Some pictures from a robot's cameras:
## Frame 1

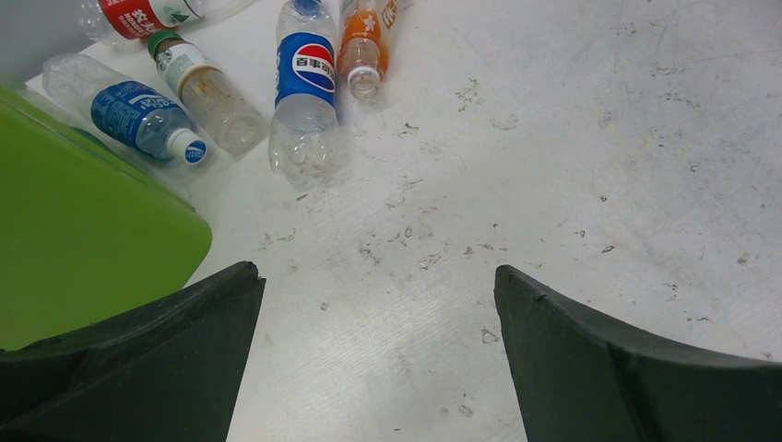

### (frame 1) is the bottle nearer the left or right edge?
Left.

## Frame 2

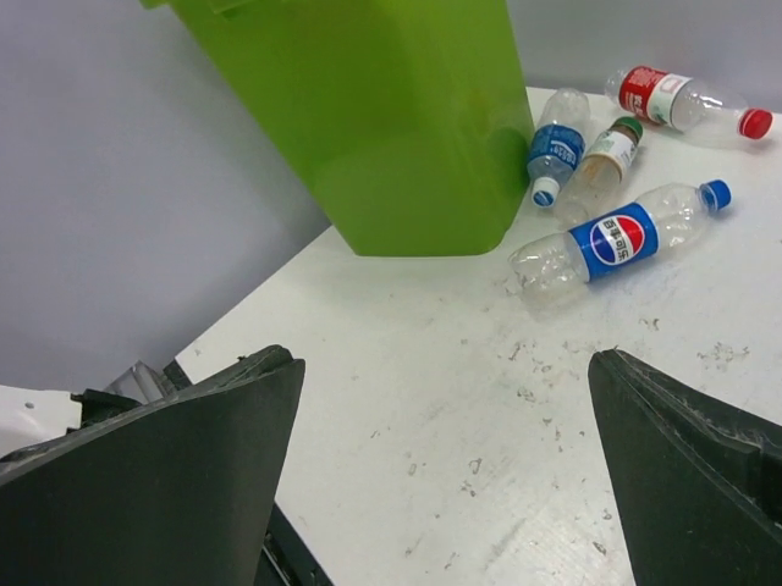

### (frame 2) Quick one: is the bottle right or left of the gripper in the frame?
Right.

